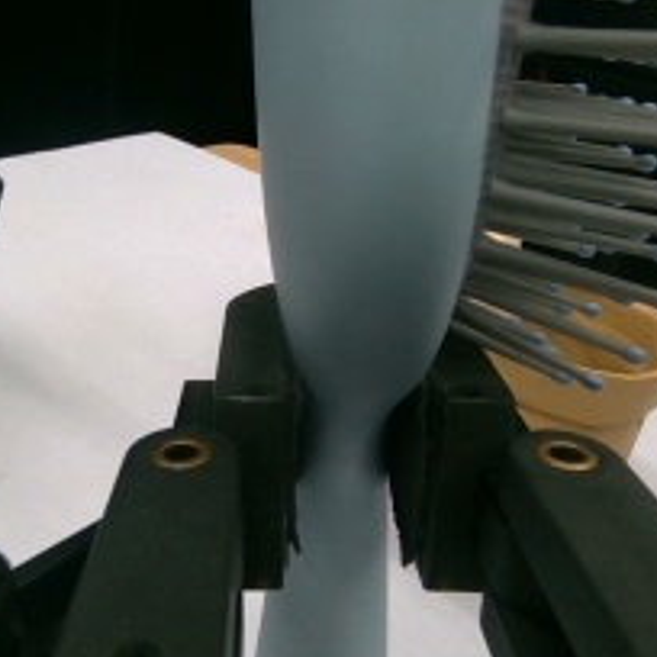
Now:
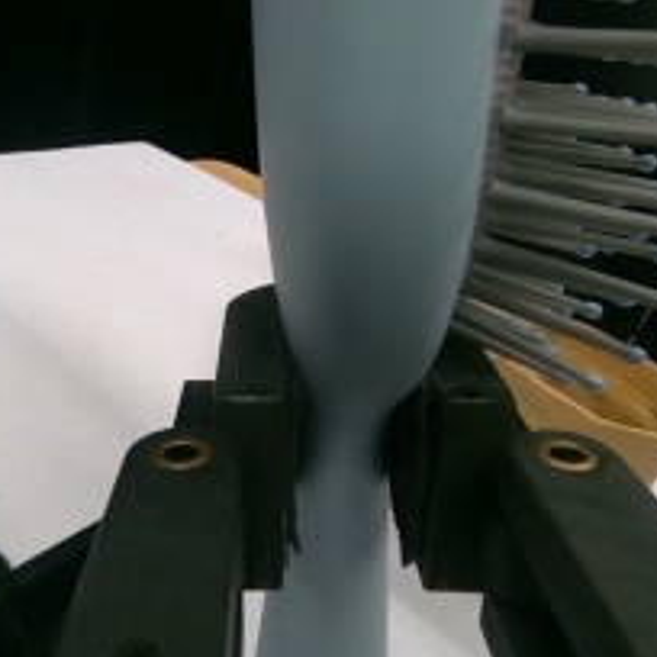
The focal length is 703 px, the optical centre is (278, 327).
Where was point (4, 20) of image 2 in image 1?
[28, 26]
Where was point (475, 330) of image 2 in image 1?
on the gripper
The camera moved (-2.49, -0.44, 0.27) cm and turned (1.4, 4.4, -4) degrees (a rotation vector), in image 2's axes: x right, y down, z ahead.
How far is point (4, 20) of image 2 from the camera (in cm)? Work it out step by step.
In image 1: (28, 26)
Lens distortion: small
Corrected for the turn = (28, 26) rotated by (-1.4, -4.4, 4) degrees = (-10, 19)
Disparity in x = -10 - 4 = -14 px
Pixels from centre = -10 - 278 = -288 px
Depth = (focal length * move right - pixels from centre * move ahead) / disparity = (703 * (-2.49) - (-288) * 0.27) / (-14) = (-1750.47 - (-77.76)) / (-14) = -1672.71 / (-14) = 119.5 cm
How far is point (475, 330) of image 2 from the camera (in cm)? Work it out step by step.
In image 1: it moves with the camera, so can't triangulate
Estimated depth ≈ 9.2 cm
